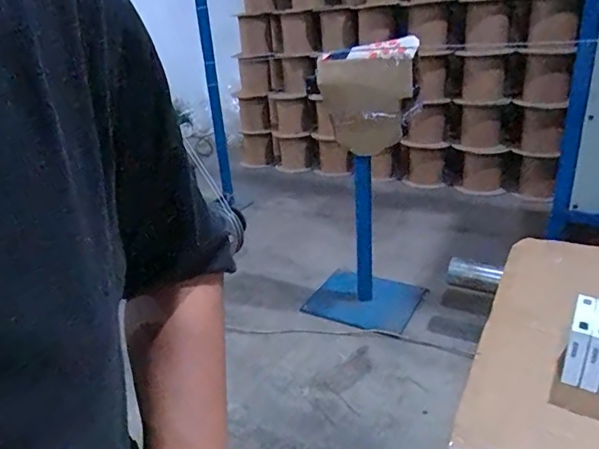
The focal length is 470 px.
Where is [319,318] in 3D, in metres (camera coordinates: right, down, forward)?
(0.090, 0.413, 2.074)

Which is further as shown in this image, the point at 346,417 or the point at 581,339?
the point at 346,417

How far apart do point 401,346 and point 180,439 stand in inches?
66.48

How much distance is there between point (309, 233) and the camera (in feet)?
8.719

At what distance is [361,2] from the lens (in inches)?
104.58

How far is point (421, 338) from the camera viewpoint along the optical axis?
1.917 m

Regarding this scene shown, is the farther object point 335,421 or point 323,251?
point 323,251

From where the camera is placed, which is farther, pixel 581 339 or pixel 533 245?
pixel 533 245

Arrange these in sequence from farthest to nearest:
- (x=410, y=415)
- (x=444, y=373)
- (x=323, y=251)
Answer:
(x=323, y=251), (x=444, y=373), (x=410, y=415)

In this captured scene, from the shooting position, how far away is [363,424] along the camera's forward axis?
1.511 m

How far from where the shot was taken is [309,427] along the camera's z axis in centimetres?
152.7

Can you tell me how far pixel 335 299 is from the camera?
216.7cm

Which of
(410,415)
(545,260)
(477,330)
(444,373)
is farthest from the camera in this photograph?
(477,330)

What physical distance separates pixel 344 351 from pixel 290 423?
0.408 m

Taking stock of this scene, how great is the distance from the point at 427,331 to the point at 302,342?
1.720ft

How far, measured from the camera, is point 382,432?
57.69 inches

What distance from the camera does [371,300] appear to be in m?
2.147

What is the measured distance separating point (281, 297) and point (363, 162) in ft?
2.402

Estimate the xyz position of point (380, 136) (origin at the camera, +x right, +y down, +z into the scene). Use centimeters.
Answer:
(30.1, -32.7, 174.8)

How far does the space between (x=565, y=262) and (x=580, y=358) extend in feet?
1.292

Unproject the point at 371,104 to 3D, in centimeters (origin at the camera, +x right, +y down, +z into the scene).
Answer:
(25.6, -42.3, 166.8)

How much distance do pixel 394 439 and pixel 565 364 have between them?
943mm

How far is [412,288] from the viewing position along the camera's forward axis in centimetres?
227.3
